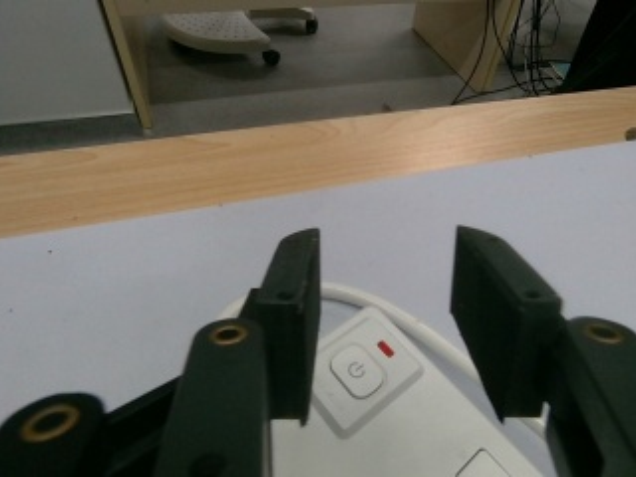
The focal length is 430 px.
**Say the depth of the spot at (466, 452). Measure in centimeters. Just the number.**
13.3

**Say the depth of the spot at (330, 114). Measure in centimeters. Just the number.**
142.4

**Say the depth of the spot at (354, 86). Measure in centimeters. Just the number.**
155.0

**Say the depth of the spot at (617, 275). Measure in centimeters. Just the number.**
21.4

